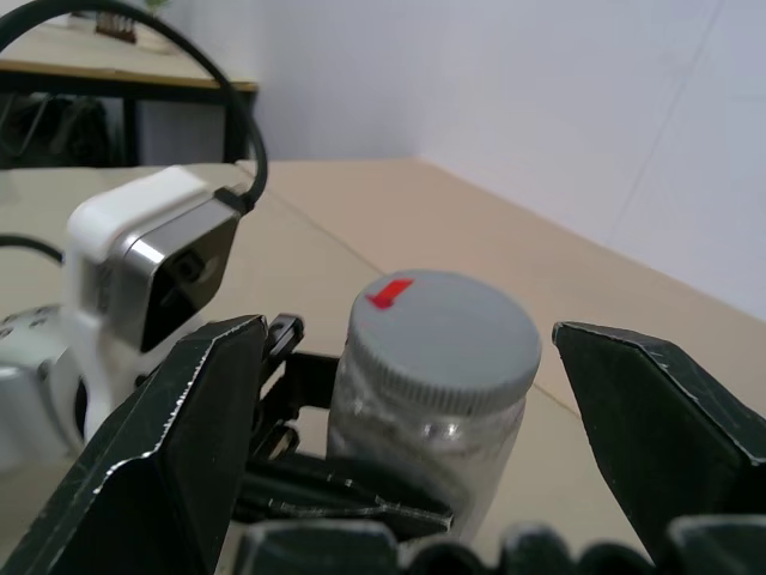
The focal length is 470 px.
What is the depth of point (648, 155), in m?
0.674
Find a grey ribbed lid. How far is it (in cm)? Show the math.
Pixel: (445, 332)
Edge pixels: (350, 311), (534, 373)
Span in pixels = sqrt((534 - 350)^2 + (373 - 311)^2) = 194 px
Real span: about 5.0 cm
Distance = focal length * real span / span in pixels = 470 * 5.0 / 194 = 12.1 cm
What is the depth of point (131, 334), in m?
0.140
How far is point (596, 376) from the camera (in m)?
0.087
